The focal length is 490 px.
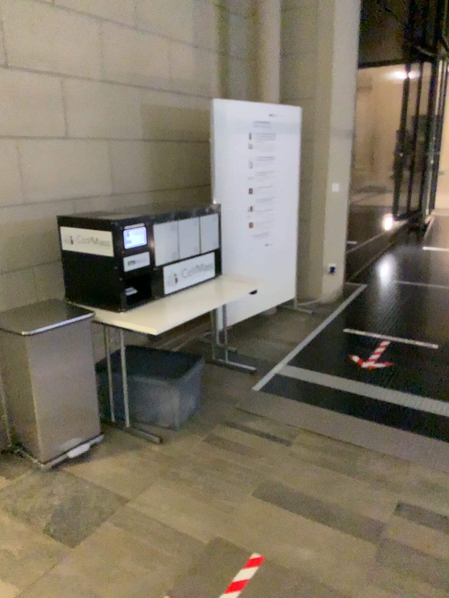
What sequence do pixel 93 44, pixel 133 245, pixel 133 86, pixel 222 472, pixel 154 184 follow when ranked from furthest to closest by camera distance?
pixel 154 184 > pixel 133 86 > pixel 93 44 > pixel 133 245 > pixel 222 472

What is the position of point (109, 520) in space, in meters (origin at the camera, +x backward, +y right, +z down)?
(-2.13, -0.50, 1.00)

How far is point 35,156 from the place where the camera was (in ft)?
10.0

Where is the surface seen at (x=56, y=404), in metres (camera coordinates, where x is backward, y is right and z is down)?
(-2.52, -0.87, 0.58)

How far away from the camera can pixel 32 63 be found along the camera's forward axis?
2945mm

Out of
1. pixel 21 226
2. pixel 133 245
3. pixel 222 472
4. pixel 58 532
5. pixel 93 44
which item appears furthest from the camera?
pixel 93 44

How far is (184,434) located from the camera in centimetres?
281

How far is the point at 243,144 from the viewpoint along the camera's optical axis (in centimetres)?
393

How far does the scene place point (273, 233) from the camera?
443cm

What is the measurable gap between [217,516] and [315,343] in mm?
2012

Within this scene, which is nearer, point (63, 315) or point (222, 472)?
point (222, 472)

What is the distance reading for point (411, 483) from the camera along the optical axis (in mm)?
2346

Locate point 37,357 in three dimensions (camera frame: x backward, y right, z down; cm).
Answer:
(-239, -91, 32)

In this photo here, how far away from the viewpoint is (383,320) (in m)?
4.29

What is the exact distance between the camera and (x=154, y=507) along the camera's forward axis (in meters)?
2.21

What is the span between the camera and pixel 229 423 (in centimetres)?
293

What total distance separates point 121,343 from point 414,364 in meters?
2.04

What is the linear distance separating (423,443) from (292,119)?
9.69ft

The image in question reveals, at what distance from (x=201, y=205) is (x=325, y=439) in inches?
101

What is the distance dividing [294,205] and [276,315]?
1.08 metres

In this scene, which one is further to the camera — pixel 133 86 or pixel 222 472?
pixel 133 86

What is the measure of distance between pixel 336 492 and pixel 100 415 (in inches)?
58.2

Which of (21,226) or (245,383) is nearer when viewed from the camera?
(21,226)
